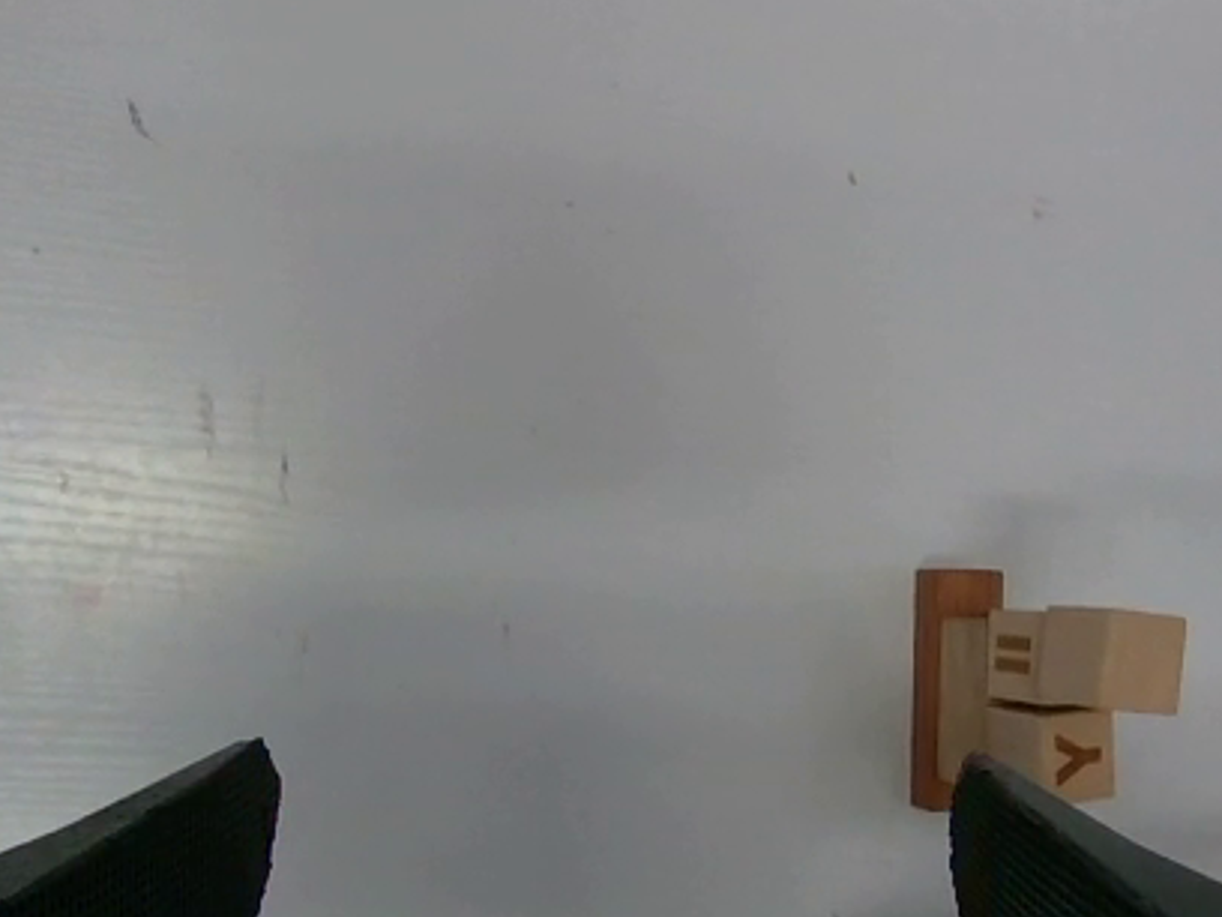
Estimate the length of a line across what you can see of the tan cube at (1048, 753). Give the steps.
Real size: about 4.1 cm
Edge pixels: (985, 750), (1114, 757)
Size in the image = sqrt((1114 - 985)^2 + (757 - 750)^2) = 129 px
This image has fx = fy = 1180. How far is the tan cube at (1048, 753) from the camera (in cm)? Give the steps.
Distance from the camera = focal length * real size / size in the image = 1180 * 4.1 / 129 = 37.5 cm
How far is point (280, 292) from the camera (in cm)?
36.0
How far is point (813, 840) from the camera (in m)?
0.430
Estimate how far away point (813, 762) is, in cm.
42.9
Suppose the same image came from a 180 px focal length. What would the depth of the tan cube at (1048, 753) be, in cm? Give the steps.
Distance from the camera = focal length * real size / size in the image = 180 * 4.1 / 129 = 5.7 cm
